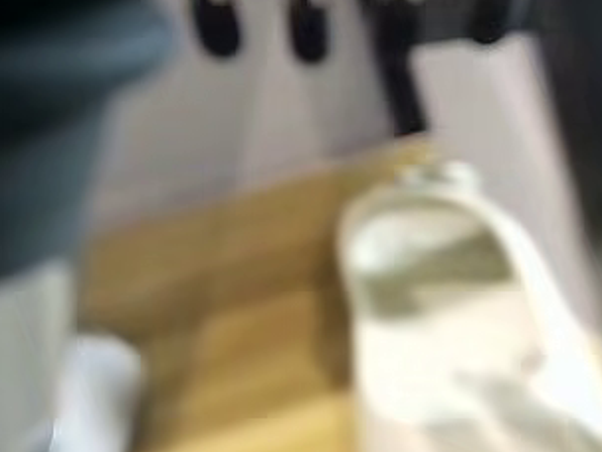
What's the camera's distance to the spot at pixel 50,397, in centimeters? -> 9.8
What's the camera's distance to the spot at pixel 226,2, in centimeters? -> 16.1
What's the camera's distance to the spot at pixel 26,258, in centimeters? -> 7.5
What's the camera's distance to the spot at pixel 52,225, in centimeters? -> 7.5
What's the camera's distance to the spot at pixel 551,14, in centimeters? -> 15.5
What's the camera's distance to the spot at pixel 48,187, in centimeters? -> 6.9
